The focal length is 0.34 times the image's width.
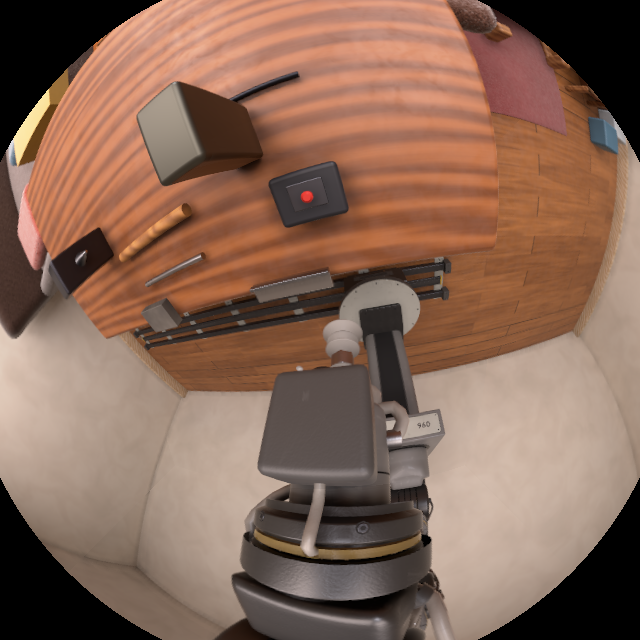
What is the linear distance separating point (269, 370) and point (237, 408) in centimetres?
70.7

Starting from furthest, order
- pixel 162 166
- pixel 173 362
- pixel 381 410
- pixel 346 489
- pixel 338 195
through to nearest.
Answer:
1. pixel 173 362
2. pixel 338 195
3. pixel 162 166
4. pixel 381 410
5. pixel 346 489

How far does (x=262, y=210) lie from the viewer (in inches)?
12.63

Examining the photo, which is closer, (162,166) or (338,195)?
(162,166)

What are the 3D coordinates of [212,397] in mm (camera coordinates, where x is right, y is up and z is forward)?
(-1346, -970, 2342)

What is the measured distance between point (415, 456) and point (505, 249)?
1.341 metres

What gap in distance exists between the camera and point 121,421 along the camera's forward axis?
1.452 meters

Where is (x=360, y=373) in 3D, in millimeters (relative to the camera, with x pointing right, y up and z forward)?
(12, -16, 62)

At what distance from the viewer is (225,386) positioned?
2267 mm

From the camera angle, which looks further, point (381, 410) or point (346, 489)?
point (381, 410)

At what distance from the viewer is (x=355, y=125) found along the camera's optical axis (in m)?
0.219

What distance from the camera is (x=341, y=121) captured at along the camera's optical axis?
0.217 metres

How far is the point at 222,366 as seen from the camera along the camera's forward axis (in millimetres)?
1979

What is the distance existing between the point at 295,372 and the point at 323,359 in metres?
1.725

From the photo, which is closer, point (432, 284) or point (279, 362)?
point (432, 284)

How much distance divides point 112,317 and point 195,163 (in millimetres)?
793

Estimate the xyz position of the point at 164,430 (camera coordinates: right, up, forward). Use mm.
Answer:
(-2004, -1424, 2002)

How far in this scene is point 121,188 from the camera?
0.848 feet

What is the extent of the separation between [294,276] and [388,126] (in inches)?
12.10

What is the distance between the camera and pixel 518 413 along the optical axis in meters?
1.172

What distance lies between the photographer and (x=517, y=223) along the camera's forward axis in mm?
831

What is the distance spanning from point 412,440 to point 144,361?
277.8cm

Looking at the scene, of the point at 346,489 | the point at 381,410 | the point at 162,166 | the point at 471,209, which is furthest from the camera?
the point at 471,209
